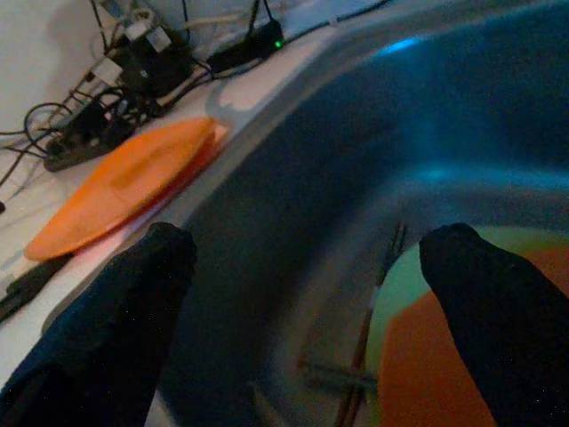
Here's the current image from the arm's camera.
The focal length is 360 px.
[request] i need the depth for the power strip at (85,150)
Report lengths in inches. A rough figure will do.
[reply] Around 24 inches.
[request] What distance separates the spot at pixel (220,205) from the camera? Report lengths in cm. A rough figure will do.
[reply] Around 32 centimetres.
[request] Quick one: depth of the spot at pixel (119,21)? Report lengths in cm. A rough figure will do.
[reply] Around 74 centimetres.
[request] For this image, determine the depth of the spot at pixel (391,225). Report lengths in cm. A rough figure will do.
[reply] Around 40 centimetres.
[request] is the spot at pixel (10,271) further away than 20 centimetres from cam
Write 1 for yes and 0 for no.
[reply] 1
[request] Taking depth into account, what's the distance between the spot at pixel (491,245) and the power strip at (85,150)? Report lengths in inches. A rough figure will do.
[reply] Around 26 inches.
